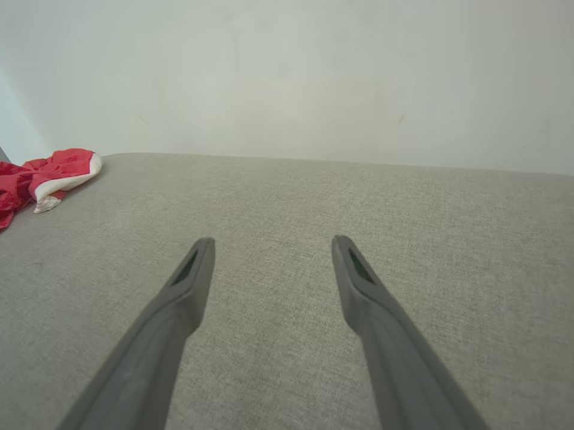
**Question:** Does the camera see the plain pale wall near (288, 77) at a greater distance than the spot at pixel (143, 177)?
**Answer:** Yes.

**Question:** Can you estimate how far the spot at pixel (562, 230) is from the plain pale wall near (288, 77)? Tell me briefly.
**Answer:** Approximately 16.4 in.

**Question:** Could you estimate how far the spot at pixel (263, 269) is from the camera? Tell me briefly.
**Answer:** Looks like 7.2 in.

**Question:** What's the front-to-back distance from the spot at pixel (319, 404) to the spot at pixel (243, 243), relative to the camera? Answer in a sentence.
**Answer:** It's 3.7 in deeper.

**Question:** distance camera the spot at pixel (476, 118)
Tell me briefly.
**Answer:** Approximately 15.5 in.

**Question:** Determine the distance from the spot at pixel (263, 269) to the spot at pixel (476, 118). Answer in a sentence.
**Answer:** I'd say 14.8 in.

